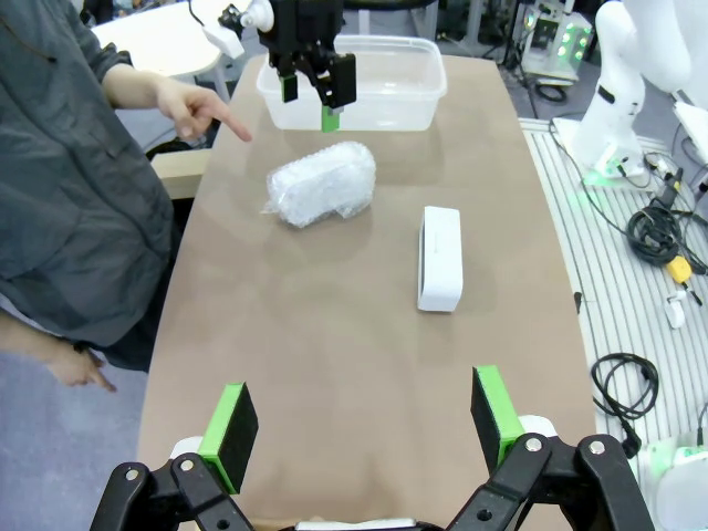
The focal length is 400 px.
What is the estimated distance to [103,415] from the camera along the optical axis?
131.2 centimetres

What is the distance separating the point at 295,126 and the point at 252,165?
4.43 inches

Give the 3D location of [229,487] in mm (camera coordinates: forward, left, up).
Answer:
(108, 39, -67)

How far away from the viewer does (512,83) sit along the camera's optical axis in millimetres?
2275

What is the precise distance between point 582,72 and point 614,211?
2410mm

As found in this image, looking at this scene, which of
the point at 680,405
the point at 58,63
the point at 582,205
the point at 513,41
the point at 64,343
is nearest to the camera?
the point at 58,63

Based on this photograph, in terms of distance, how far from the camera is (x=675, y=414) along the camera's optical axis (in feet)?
1.817

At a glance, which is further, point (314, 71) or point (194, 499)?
point (314, 71)

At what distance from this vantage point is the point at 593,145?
2.647 ft

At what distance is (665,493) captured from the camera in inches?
17.95

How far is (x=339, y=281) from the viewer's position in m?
0.555

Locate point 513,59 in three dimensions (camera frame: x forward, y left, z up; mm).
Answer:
(2268, -1037, 1404)

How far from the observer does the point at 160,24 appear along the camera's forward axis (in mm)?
1034

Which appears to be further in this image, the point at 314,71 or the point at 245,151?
the point at 245,151

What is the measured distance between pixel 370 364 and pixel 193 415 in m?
0.235

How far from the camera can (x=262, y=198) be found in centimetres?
63.1

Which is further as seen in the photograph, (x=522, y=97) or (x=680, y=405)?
(x=522, y=97)

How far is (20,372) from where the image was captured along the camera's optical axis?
1.366 meters

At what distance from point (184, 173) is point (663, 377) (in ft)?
5.761

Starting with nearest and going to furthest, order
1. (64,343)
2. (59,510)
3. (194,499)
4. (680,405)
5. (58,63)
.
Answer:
(194,499), (58,63), (64,343), (680,405), (59,510)

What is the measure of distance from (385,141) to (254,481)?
581 mm

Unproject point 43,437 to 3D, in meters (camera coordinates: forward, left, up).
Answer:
(1.239, 1.343, -0.712)

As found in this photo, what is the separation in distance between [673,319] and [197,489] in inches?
34.39
